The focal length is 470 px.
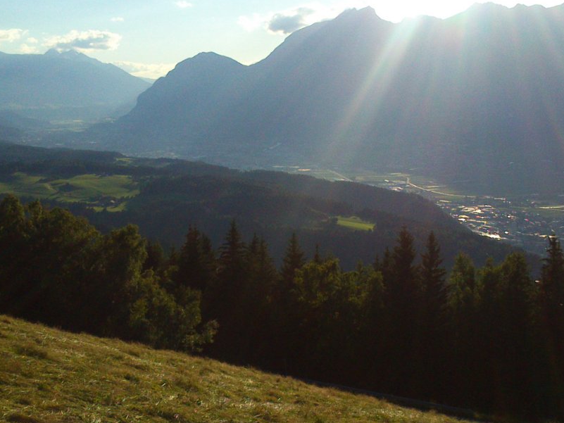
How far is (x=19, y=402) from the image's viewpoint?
1000 centimetres

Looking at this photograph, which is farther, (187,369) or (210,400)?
(187,369)

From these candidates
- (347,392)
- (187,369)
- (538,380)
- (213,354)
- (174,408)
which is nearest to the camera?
(174,408)

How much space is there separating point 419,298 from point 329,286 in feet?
25.7

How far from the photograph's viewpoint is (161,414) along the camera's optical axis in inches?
458

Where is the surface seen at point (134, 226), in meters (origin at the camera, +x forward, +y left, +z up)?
(39.05, 12.39, -1.27)

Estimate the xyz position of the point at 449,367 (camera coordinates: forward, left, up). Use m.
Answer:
(35.63, -12.30, -11.51)

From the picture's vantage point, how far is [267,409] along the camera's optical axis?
14266 mm

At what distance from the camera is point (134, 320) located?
32.6m

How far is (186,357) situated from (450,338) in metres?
23.1

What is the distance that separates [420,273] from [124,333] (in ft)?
78.6

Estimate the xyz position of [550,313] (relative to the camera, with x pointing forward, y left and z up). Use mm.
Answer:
(35316, -19236, -7383)

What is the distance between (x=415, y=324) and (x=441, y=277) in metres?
5.76

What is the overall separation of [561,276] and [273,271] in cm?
2425

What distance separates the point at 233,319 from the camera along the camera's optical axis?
148 ft

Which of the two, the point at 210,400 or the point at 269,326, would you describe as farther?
the point at 269,326

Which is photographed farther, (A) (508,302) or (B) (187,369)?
(A) (508,302)

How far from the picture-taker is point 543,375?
33.4m

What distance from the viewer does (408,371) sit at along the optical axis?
35925 mm

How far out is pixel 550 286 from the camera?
1424 inches

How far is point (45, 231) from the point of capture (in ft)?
117

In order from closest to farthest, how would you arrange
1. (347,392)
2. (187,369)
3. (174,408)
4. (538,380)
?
1. (174,408)
2. (187,369)
3. (347,392)
4. (538,380)

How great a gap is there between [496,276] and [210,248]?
2887 centimetres
